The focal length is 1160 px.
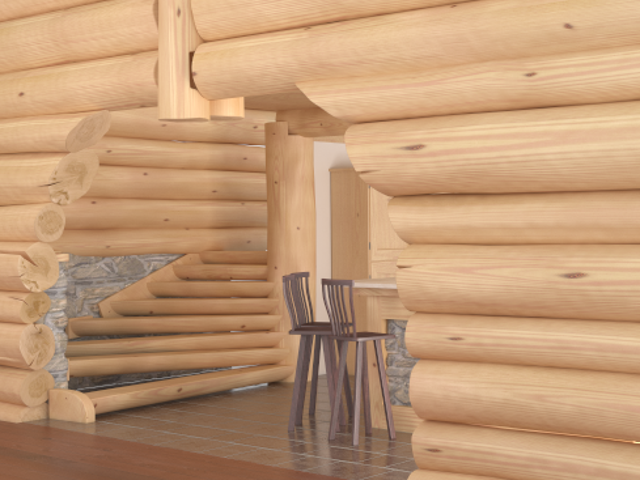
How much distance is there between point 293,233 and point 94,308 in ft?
7.59

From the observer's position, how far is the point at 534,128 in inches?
272

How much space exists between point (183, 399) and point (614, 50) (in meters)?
6.62

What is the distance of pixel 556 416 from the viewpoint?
6825mm

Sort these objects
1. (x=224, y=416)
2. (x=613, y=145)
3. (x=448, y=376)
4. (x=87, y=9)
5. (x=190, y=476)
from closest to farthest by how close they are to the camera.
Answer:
(x=613, y=145), (x=448, y=376), (x=190, y=476), (x=87, y=9), (x=224, y=416)

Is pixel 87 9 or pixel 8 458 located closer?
pixel 8 458

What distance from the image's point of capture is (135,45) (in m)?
9.60

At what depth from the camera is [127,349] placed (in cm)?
1216

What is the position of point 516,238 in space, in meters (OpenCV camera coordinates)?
(1.22, -0.01, 7.18)

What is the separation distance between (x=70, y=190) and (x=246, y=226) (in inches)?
159

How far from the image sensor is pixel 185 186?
535 inches

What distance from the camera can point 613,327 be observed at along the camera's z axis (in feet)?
21.8

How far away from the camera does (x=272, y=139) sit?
42.7 ft

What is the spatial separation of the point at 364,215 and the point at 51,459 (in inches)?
214

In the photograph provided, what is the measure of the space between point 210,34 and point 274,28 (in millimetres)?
663

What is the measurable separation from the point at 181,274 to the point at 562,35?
24.9ft

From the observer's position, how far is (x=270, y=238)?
43.0 feet

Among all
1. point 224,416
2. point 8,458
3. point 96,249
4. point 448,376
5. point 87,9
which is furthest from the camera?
point 96,249

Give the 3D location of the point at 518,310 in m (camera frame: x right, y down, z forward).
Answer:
(1.23, 0.44, 7.10)

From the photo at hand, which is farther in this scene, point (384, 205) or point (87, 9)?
point (384, 205)

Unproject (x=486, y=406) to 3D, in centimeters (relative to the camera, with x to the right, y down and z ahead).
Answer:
(103, 103, 718)

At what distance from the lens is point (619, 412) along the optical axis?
6.53 m

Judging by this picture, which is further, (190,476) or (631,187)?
(190,476)
